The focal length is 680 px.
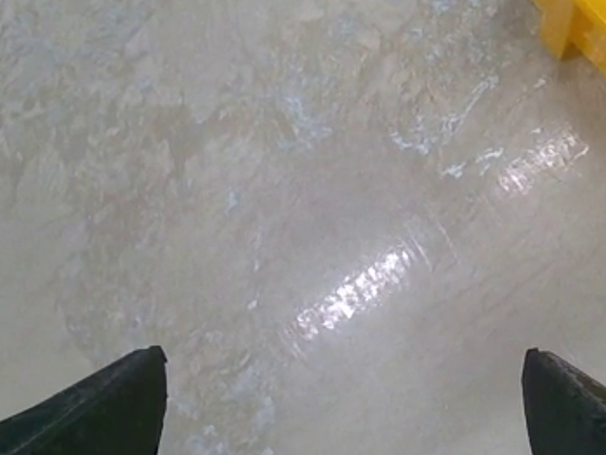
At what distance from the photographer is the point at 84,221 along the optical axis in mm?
360

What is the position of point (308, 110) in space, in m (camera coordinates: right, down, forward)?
(0.003, -0.056, 0.327)

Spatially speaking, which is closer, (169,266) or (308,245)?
(308,245)

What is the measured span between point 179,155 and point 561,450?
26.6cm

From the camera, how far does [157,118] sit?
0.351 meters

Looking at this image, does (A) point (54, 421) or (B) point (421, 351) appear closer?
(A) point (54, 421)

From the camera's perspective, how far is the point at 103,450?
0.116 m

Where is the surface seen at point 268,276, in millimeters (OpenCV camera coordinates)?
(-16, 24, 328)

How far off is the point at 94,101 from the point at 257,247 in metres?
0.117

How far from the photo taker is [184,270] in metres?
0.341

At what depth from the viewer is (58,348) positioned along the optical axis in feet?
1.182

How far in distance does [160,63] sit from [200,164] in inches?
2.20

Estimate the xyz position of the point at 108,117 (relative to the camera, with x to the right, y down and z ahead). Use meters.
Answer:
(-0.098, -0.056, 0.359)

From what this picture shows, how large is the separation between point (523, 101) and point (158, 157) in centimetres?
17.9

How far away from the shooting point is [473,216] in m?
0.300

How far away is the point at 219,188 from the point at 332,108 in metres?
0.068

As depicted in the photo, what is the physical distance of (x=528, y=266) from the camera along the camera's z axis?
29.2 centimetres

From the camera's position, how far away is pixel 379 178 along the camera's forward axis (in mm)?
314

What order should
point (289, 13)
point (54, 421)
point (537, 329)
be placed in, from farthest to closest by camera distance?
1. point (289, 13)
2. point (537, 329)
3. point (54, 421)

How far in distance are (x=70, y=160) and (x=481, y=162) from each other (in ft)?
0.687

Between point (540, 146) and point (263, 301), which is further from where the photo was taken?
point (263, 301)

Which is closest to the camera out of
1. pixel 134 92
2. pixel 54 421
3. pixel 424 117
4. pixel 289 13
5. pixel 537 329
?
pixel 54 421

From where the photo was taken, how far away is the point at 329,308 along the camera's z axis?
1.044 ft
